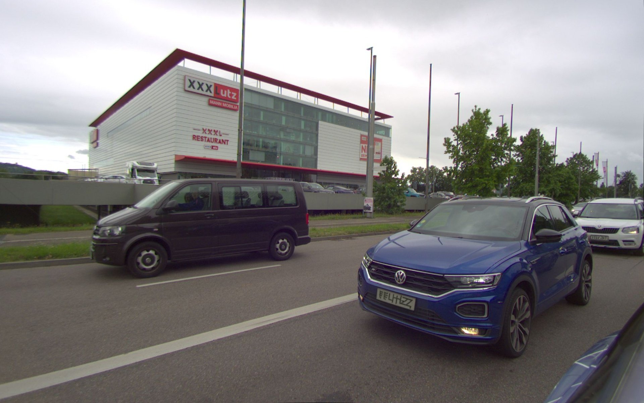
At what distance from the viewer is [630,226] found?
9.36 metres

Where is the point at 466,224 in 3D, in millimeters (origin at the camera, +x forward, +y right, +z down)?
(5425, 2426, 417)

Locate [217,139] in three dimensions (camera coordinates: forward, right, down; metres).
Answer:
(75.23, -22.68, -12.55)

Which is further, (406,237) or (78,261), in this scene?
(78,261)

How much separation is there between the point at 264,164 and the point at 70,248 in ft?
229

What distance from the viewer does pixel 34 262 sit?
7.20m

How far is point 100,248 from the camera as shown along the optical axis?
6.19 meters

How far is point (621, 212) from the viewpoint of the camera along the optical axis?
36.1 ft

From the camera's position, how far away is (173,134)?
6907 cm

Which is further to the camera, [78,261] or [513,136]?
[513,136]

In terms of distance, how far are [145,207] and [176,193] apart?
68 centimetres

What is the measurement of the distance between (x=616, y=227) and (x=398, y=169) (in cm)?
1508

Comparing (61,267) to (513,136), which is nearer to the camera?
(61,267)

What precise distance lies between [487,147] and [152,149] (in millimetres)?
73987

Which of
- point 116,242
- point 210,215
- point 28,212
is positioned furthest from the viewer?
point 28,212

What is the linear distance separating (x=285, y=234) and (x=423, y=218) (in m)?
4.09

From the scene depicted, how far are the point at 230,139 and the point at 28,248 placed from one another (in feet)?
238

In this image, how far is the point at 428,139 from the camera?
83.9ft

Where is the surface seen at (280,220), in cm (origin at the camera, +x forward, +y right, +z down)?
(806, -91, 52)

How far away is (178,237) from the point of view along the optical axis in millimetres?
6633

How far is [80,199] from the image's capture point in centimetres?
1902

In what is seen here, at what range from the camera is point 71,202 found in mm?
18738

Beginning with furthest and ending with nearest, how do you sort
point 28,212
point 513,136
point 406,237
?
point 513,136 → point 28,212 → point 406,237
